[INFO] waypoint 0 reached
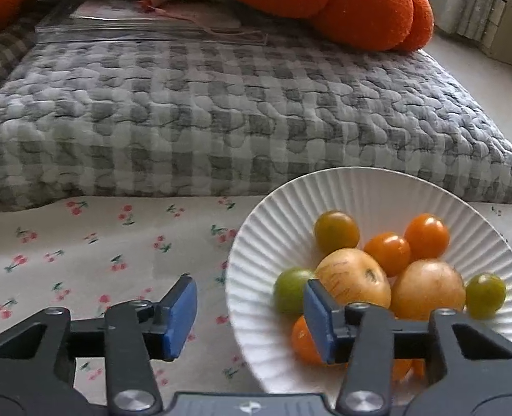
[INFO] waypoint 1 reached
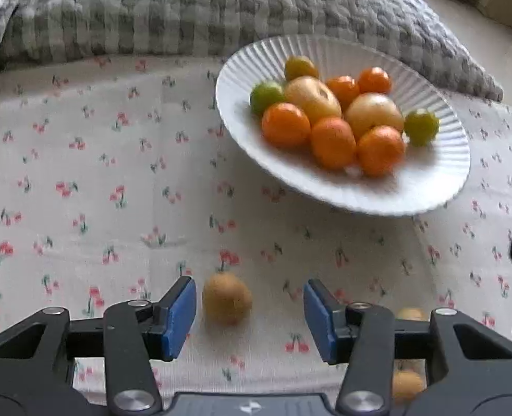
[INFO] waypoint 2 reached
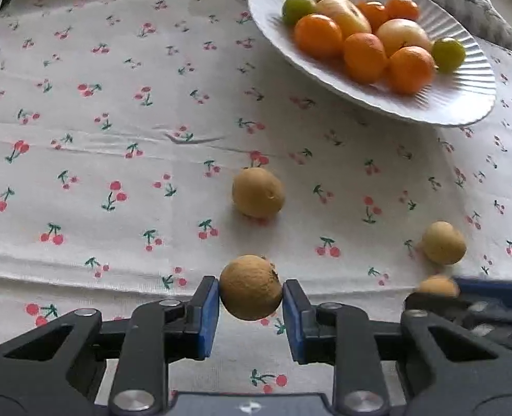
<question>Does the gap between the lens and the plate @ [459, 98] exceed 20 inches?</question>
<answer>no</answer>
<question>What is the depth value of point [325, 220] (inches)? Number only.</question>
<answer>8.9</answer>
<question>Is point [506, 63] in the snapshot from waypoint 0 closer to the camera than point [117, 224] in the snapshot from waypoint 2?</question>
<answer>no</answer>
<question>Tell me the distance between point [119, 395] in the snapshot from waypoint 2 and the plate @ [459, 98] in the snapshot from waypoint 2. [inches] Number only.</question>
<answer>11.8</answer>
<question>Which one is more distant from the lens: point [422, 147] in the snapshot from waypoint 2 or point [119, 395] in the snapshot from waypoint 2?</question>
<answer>point [422, 147] in the snapshot from waypoint 2</answer>
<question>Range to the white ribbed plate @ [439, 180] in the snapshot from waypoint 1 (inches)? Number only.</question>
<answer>10.6</answer>
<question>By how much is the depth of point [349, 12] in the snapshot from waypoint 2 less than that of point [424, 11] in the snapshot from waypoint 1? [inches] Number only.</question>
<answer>6.2</answer>
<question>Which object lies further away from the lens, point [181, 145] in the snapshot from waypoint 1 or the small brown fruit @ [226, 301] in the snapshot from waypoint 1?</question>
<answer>point [181, 145] in the snapshot from waypoint 1</answer>
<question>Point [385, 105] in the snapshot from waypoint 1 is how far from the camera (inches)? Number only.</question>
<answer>11.6</answer>
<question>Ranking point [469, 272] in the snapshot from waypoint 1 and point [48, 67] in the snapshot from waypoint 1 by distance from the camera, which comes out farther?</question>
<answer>point [48, 67] in the snapshot from waypoint 1</answer>
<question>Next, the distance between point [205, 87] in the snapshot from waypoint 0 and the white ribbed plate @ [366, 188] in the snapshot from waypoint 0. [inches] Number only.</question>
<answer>5.9</answer>
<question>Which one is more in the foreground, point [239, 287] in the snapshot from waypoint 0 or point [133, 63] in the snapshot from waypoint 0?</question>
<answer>point [239, 287] in the snapshot from waypoint 0</answer>
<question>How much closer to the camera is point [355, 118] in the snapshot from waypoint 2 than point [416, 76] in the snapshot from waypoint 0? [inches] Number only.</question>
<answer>4.5</answer>
